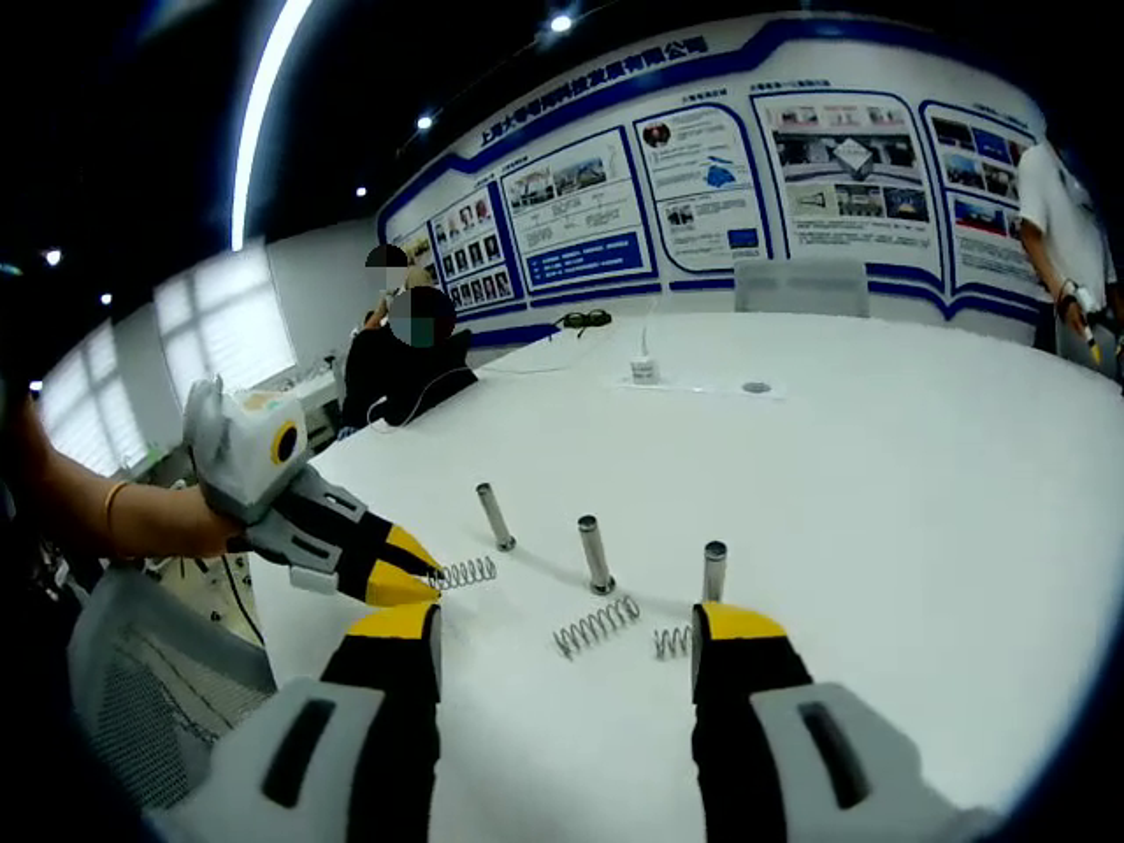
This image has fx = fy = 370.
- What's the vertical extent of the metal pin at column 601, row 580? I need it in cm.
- Approx. 5.6 centimetres.
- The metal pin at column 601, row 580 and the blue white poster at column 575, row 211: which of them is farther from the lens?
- The blue white poster.
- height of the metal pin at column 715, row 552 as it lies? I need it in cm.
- Approx. 5.7 centimetres.
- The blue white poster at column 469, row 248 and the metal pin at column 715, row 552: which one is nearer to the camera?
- The metal pin.
